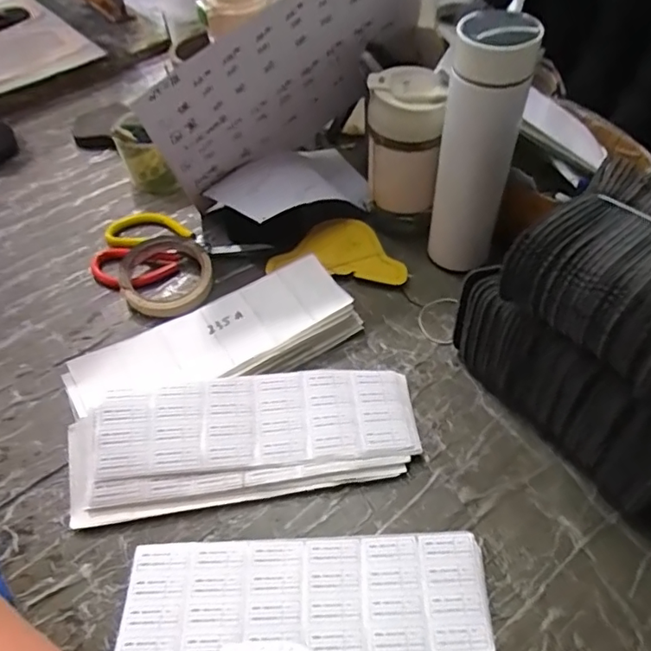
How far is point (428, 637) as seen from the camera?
35.1 cm

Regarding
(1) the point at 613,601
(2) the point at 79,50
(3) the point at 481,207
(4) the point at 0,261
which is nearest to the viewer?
(1) the point at 613,601

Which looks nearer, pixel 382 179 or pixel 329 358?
pixel 329 358

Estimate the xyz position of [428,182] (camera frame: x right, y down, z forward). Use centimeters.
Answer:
(10.6, -14.4, 56.0)

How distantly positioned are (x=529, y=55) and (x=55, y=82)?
0.719 m

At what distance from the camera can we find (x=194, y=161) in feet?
1.891

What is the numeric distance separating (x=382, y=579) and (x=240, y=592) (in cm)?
10.3

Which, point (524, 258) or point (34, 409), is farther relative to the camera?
point (34, 409)

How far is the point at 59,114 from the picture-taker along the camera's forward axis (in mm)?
816

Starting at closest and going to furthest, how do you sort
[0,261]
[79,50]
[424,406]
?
[424,406] → [0,261] → [79,50]

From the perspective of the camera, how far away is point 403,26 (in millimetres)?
597

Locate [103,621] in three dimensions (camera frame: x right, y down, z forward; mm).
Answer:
(-156, 209, 371)

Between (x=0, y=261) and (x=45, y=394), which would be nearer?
(x=45, y=394)

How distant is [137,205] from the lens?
674 millimetres

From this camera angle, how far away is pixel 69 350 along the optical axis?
0.532 m

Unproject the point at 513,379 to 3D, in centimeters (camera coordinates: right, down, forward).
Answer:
(16.0, 4.7, 45.3)

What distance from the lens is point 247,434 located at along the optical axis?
443mm

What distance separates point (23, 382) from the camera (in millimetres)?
508

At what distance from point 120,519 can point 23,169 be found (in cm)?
52.2

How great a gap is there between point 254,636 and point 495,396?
279mm

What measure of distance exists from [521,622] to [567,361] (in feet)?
0.620

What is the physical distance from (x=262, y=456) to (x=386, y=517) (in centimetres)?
11.0

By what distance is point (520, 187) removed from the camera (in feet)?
1.681
